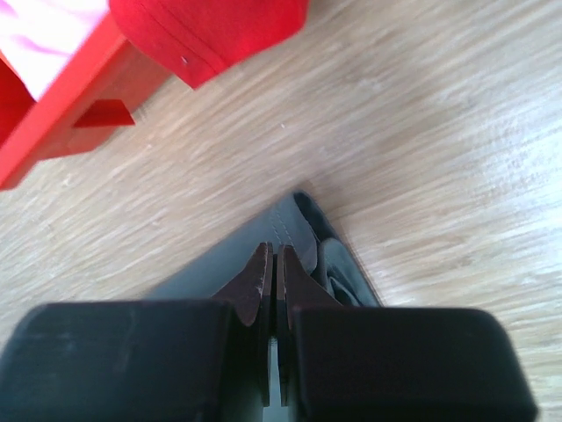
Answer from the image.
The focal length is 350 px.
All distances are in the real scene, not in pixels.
### I want to know how far pixel (156, 152) is from pixel (548, 313). Tell me briefly.
Around 24.8 cm.

### Would you say pixel (548, 313) sits under 10 cm away from the camera?
No

### As seen in the photo, which lies farther from the camera: pixel (91, 202) or pixel (453, 44)? Answer in a sentence.
Pixel (91, 202) is farther.

### Tell me the distance from the viewpoint to pixel (156, 152). Tell me briefly.
Depth: 24.1 cm.

